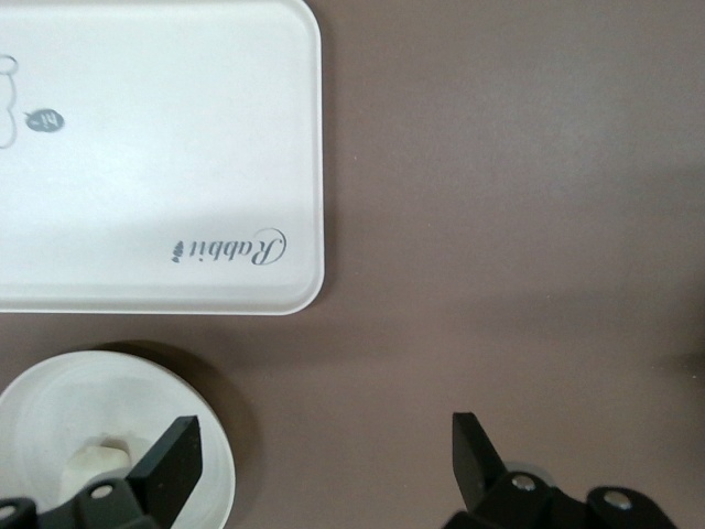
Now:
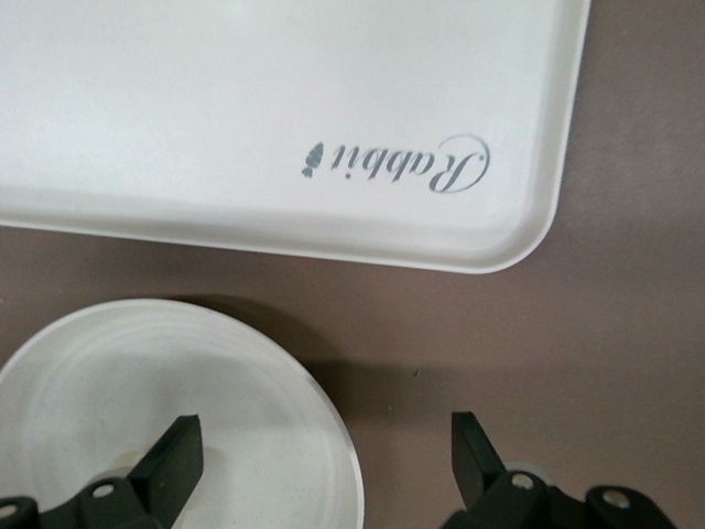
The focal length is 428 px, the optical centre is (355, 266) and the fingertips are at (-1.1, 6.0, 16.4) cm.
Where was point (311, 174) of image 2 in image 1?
[178, 261]
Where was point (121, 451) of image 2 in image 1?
[83, 447]
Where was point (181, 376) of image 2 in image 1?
[116, 394]
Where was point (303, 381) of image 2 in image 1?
[192, 392]
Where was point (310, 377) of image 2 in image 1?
[193, 390]
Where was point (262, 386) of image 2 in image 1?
[169, 396]
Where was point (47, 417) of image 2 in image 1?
[31, 430]
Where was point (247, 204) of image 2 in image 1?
[141, 283]
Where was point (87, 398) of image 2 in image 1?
[56, 415]
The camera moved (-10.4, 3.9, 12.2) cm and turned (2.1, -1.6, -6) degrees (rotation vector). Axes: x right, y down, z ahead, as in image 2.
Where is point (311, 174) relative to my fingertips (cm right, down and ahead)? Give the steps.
Match in image 1: (178, 261)
Lens distortion: small
Corrected for the turn = (178, 261) rotated by (-2.1, 1.6, 6) degrees = (193, 259)
Shift in x = 193 − 311 = -118 px
Pixels from centre = 193 − 355 = -162 px
Depth = (focal length × move right − pixels from centre × move ahead) / shift = (428 × (-10.4) − (-162) × 12.2) / (-118) = (-4451.2 − (-1976.4)) / (-118) = -2474.8 / (-118) = 21.0 cm
Right of the camera = (x − centre x) × depth / focal length = (311 − 355) × 21.0 / 428 = -2.2 cm
Down from the camera = (y − centre y) × depth / focal length = (174 − 266) × 21.0 / 428 = -4.5 cm
Offset = (right, down, depth) − fingertips = (-2.2, -4.5, 21.0) − (-1.1, 6.0, 16.4) = (-1.1, -10.5, 4.6) cm
If I closed now, would that point be between the fingertips? no
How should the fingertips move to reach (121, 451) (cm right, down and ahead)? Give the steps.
Match in image 1: (83, 447)
Lens distortion: too large to triangulate
Depth ≈ 22.9 cm
Right of the camera ≈ -12.7 cm
Down from the camera ≈ 10.0 cm
Offset = (right, down, depth) − fingertips = (-12.7, 10.0, 22.9) − (-1.1, 6.0, 16.4) = (-11.6, 4.0, 6.5) cm
If I closed now, would that point be between the fingertips? no
